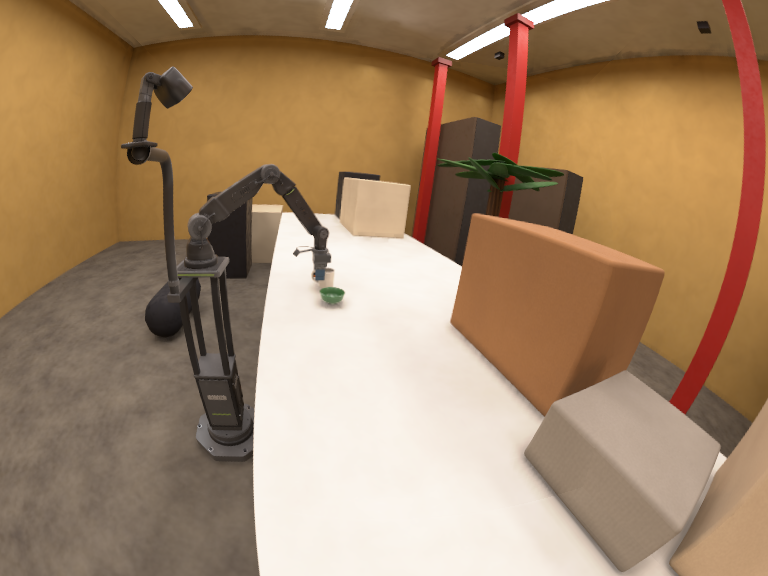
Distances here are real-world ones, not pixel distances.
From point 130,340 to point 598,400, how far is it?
109.34 inches

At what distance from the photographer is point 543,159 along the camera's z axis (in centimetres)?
438.4

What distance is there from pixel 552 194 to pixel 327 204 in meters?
3.903

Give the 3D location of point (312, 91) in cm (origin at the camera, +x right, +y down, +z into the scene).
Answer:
(-130.4, -358.3, 443.1)

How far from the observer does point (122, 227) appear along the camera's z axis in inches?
161.94

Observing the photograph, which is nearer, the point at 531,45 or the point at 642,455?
the point at 642,455

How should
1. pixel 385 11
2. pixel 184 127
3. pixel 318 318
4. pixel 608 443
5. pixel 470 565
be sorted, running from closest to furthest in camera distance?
pixel 470 565
pixel 608 443
pixel 318 318
pixel 385 11
pixel 184 127

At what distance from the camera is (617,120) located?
110.95 inches

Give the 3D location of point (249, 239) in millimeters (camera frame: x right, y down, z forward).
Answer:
(-1677, -605, 3376)

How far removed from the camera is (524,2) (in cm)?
210.2

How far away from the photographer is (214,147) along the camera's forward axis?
14.027 ft

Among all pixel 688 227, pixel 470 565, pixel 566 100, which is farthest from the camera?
pixel 566 100

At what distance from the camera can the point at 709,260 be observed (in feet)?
6.075

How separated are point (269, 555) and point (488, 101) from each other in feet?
24.073

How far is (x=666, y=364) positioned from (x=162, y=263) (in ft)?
22.163

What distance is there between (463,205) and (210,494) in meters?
4.187

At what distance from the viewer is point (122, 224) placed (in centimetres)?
409.4

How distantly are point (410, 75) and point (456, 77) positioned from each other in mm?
1075

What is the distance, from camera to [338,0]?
8.434 feet

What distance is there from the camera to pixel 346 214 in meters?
2.682

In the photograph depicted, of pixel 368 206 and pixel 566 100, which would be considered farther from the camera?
pixel 566 100

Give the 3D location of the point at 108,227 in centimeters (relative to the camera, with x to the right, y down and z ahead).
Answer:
(-516.3, -113.4, 371.3)

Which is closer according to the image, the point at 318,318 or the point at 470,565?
the point at 470,565
